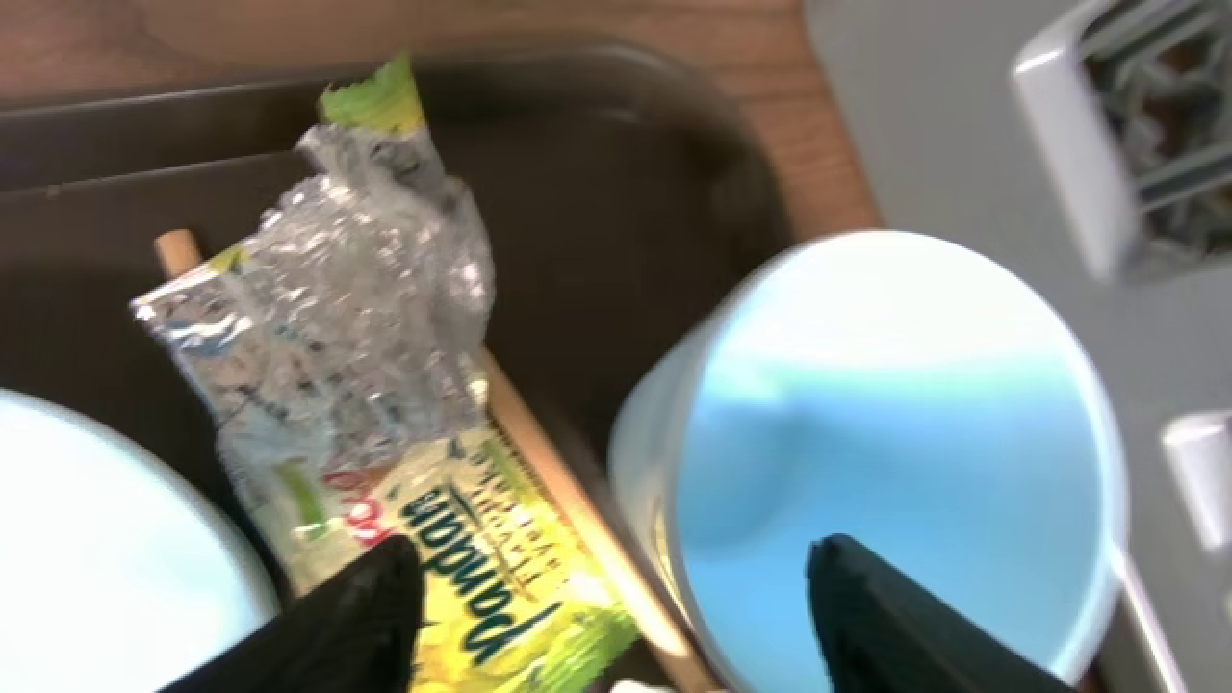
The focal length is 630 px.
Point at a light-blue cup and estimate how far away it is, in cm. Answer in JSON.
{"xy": [886, 462], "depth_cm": 14.6}
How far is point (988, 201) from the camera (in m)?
0.173
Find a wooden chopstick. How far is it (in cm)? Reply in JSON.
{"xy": [559, 503], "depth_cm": 15.6}
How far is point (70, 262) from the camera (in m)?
0.142
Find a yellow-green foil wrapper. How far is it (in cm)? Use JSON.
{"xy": [366, 385], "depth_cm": 13.7}
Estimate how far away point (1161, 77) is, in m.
0.138
